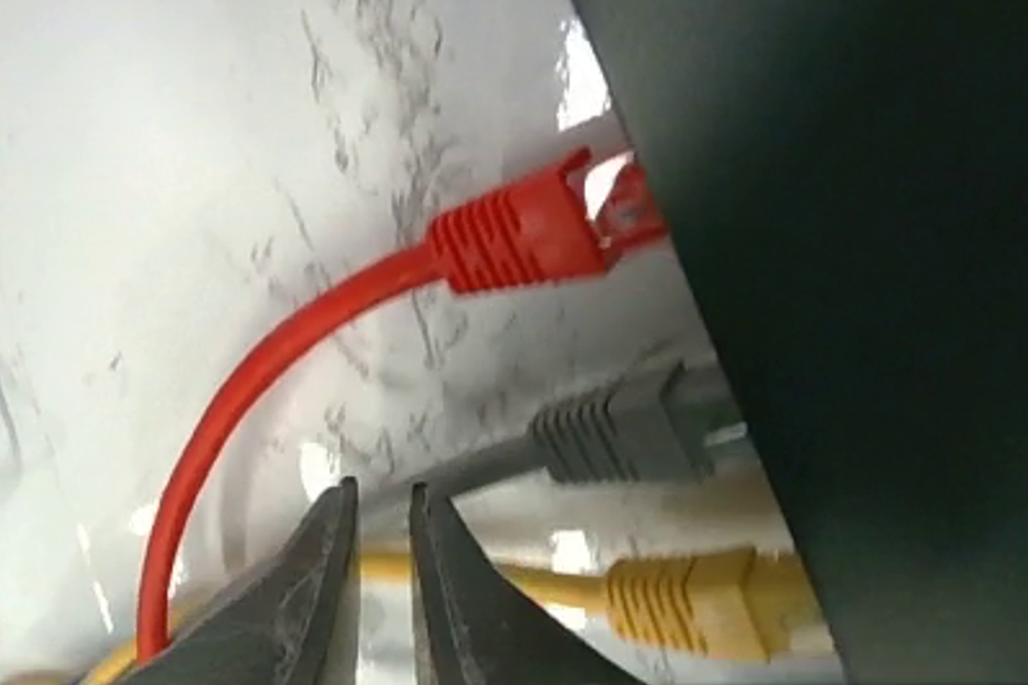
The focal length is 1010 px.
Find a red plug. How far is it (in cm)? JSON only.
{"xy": [529, 230], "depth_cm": 11.7}
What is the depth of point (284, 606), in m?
0.105
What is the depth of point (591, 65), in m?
0.121
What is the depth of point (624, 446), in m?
0.127
